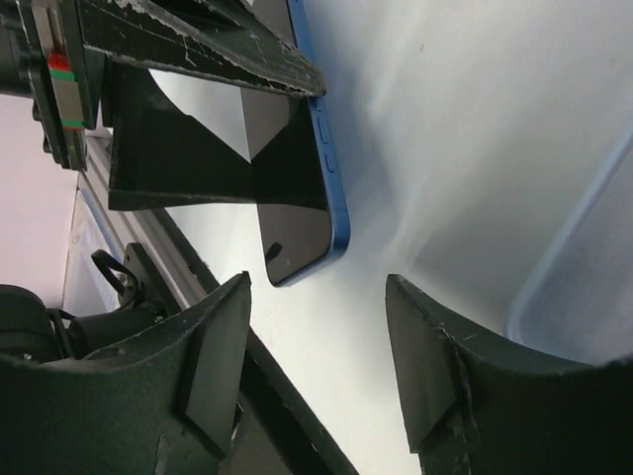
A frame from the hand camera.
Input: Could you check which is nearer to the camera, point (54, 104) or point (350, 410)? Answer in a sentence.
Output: Point (54, 104) and point (350, 410) differ in depth, and the closer of them is point (54, 104).
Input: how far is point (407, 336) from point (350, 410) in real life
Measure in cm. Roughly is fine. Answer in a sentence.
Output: The distance separating point (350, 410) and point (407, 336) is roughly 9 centimetres.
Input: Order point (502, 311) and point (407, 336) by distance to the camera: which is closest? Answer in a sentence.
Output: Checking point (502, 311) against point (407, 336), the one with less depth is point (407, 336).
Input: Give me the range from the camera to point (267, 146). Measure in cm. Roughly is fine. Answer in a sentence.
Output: Measured from the camera, point (267, 146) is 19 centimetres away.
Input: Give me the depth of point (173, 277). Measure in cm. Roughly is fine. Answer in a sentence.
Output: The distance from the camera to point (173, 277) is 31 centimetres.
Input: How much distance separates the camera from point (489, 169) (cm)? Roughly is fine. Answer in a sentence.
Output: The z-distance from the camera to point (489, 169) is 14 centimetres.
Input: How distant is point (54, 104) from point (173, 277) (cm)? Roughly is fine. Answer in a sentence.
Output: The estimated distance from point (54, 104) to point (173, 277) is 19 centimetres.
